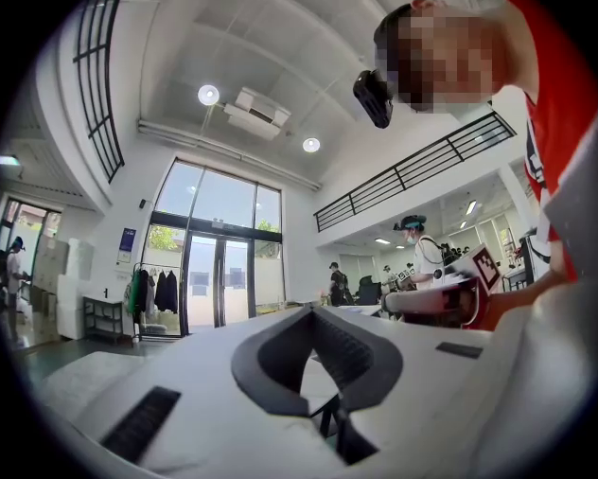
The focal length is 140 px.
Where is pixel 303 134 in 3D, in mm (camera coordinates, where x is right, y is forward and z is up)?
(128, 4029, 3394)

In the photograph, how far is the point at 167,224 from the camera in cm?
271.6

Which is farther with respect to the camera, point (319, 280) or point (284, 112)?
point (319, 280)

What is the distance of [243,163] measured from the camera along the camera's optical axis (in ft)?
13.215

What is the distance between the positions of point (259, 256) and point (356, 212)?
308.1cm

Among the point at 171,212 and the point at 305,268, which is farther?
the point at 305,268

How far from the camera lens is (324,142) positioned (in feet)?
14.215

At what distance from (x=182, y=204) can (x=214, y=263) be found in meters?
1.771

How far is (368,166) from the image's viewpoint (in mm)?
3722

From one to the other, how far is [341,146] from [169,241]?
5924mm

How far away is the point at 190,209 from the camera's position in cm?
314.5

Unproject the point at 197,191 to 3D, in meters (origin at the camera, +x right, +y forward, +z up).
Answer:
(-2.792, 3.354, 1.307)

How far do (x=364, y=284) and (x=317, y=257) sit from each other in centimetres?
252.4

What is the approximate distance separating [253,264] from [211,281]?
1.158 m

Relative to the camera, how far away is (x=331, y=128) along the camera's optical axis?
3.804 meters

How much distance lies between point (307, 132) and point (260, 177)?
2.130 m

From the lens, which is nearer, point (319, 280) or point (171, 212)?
point (171, 212)

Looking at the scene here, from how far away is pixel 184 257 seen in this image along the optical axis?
9.376 feet

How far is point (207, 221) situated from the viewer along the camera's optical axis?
3352 millimetres

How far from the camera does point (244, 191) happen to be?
4.271 metres

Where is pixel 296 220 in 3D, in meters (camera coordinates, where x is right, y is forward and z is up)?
(-0.080, 4.787, 0.656)
